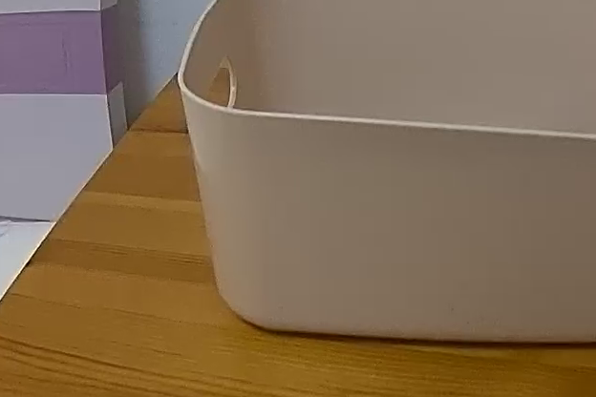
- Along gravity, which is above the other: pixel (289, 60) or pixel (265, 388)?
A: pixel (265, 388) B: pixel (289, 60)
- B
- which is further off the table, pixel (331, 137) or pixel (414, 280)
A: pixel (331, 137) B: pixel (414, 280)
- A
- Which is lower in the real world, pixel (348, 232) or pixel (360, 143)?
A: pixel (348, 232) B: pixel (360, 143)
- A
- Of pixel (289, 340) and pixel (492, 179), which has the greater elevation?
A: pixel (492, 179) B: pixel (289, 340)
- A
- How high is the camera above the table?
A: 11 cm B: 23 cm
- B
